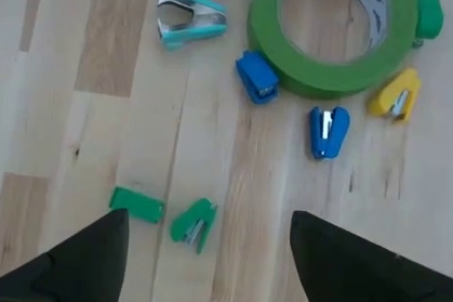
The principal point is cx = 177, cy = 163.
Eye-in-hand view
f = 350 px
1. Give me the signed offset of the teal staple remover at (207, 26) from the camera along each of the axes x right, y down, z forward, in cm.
2.1, -10.7, 27.1
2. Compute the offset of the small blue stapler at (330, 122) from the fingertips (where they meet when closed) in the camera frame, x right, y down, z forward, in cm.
10.1, -5.0, 15.0
